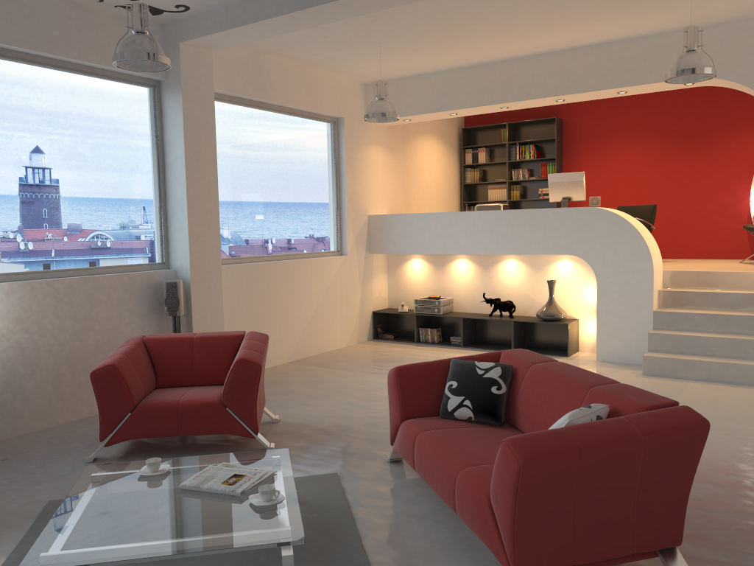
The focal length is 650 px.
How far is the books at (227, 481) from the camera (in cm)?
329.1
